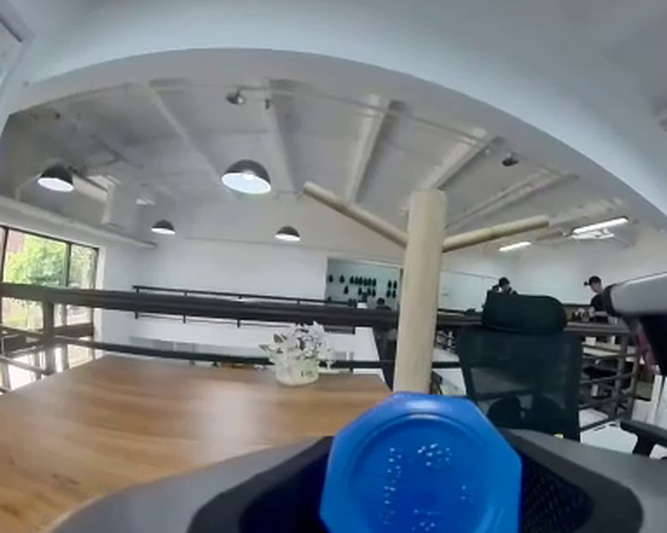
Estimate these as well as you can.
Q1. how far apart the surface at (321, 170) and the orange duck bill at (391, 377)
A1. No orange duck bill in view, so I can't say.

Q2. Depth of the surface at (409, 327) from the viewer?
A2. 0.13m

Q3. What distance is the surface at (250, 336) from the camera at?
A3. 6.45m

